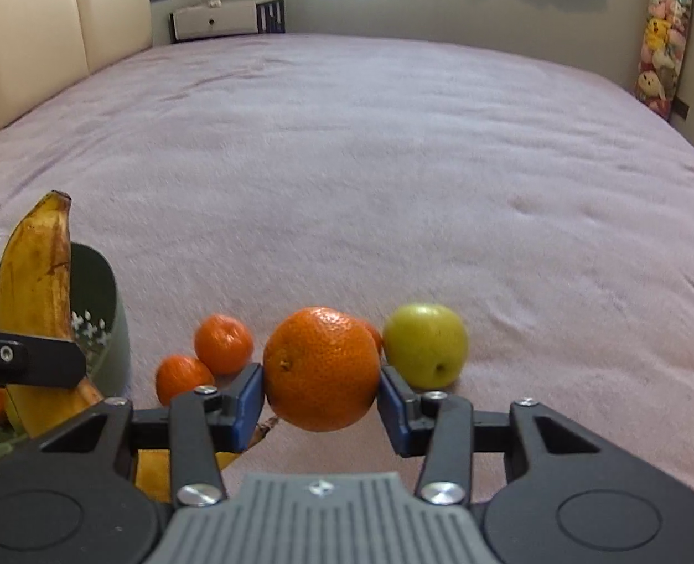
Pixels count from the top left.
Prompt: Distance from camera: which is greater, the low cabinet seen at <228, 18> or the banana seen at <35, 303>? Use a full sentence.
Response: Of the low cabinet seen at <228, 18> and the banana seen at <35, 303>, the camera is farther from the low cabinet.

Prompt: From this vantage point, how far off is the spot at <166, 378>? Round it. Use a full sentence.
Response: The depth of the spot at <166, 378> is 27 centimeters.

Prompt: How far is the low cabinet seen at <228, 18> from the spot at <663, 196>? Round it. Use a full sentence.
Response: The direct distance between the low cabinet seen at <228, 18> and the spot at <663, 196> works out to 194 centimeters.

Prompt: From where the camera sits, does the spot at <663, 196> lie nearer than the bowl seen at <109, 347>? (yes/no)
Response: no

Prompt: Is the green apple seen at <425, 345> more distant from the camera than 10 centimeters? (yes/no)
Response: yes

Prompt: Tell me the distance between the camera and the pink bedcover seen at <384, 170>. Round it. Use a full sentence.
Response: The depth of the pink bedcover seen at <384, 170> is 56 centimeters.

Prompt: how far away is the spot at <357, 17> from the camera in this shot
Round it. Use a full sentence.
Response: Measured from the camera, the spot at <357, 17> is 192 centimeters away.

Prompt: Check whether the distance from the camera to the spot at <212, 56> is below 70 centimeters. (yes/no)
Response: no

